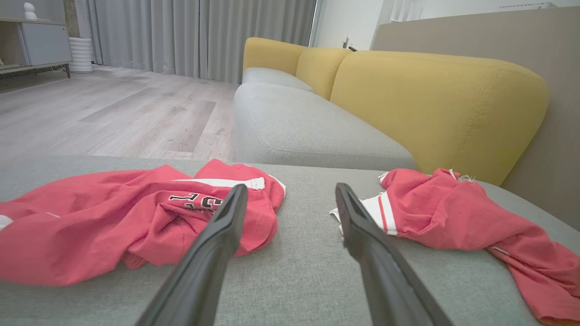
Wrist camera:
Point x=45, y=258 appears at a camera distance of 6 inches.
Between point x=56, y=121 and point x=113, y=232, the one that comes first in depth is point x=113, y=232.
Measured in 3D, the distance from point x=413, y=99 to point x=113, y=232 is 38 inches.
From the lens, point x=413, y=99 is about 33 inches away.
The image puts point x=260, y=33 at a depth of 123 inches.
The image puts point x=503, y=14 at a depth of 32 inches.
